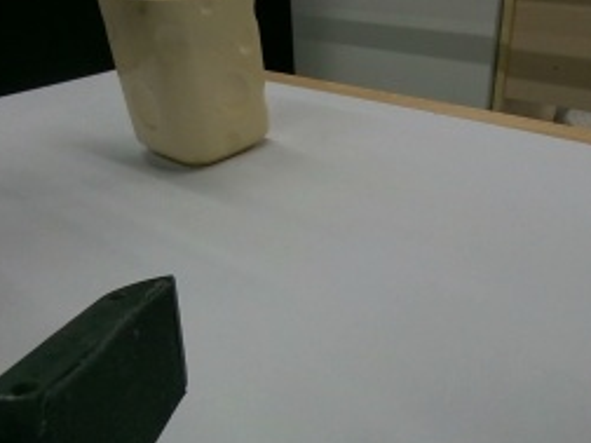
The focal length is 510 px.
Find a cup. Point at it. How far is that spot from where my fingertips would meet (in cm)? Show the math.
Where the fingertips would meet: at (407, 303), depth ~ 11.2 cm
Cup: at (188, 73), depth ~ 32.1 cm
Ahead = object depth - fingertip depth = 32.1 - 11.2 = 20.9 cm
Right of the fingertips ~ -12.1 cm
Down from the fingertips ~ -13.0 cm
Distance = sqrt(ahead**2 + right**2 + down**2) = sqrt(20.9**2 + (-12.1)**2 + (-13.0)**2) = 27.4 cm
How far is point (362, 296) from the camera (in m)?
0.238
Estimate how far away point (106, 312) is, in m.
0.075
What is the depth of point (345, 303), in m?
0.234
